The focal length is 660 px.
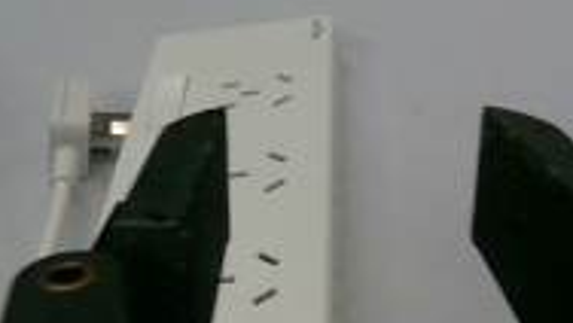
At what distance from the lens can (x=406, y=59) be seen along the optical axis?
30.3 cm

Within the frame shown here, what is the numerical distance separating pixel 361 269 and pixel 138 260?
16.8 centimetres

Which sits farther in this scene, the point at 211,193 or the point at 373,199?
the point at 373,199

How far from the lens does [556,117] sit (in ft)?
0.86

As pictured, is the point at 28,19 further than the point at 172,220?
Yes

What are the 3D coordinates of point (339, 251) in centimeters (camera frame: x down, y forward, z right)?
(3.0, 22.8, 1.8)

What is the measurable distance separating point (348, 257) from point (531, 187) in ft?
0.52

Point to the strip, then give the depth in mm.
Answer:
(272, 208), 228 mm

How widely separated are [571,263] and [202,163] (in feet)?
0.15

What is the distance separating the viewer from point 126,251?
0.242 ft

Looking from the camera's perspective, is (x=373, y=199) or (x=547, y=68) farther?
(x=547, y=68)

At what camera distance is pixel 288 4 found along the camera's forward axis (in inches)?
13.83

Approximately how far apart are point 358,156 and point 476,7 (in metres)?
0.11

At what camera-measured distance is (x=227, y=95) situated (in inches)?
10.75

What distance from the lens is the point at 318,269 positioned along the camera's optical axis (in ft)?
0.68

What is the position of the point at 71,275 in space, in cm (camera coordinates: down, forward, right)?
(1.2, 7.2, -2.3)

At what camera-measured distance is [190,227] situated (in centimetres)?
7.7

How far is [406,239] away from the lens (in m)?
0.24
